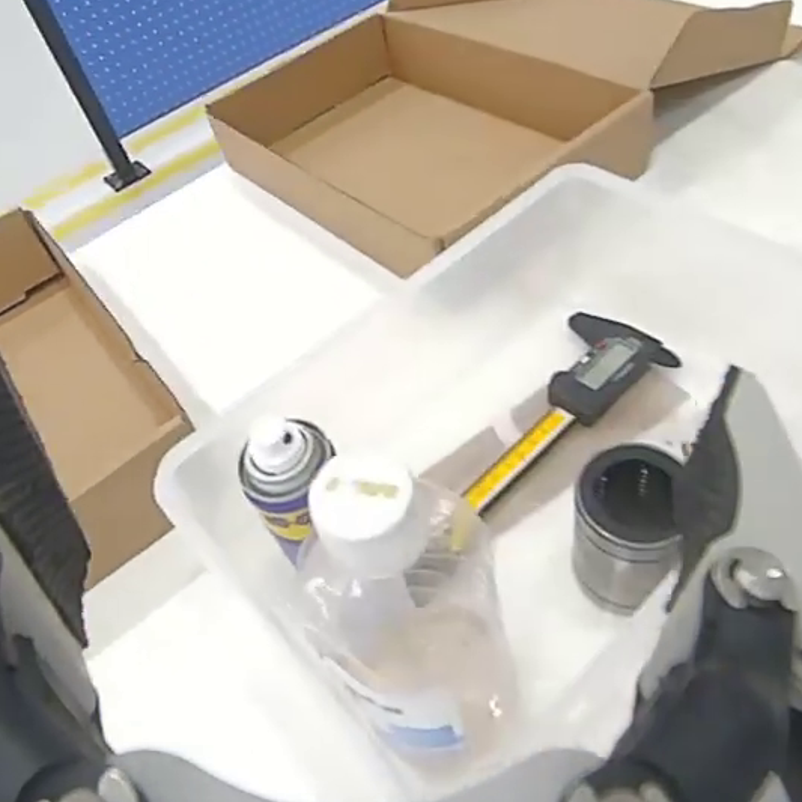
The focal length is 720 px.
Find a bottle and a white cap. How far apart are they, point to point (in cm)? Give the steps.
Bottle: pixel (401, 592), depth ≈ 20.1 cm
White cap: pixel (366, 519), depth ≈ 19.5 cm
Offset across the image ≈ 2.4 cm
Depth offset = 20.1 - 19.5 = 0.6 cm
Total distance = √(offset across the image² + depth offset²) = √(2.4² + 0.6²) = 2.5 cm
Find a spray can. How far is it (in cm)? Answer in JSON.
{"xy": [286, 453], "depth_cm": 30.5}
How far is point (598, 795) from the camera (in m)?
0.061
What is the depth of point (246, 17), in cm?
250.6
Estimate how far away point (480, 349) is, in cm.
45.9
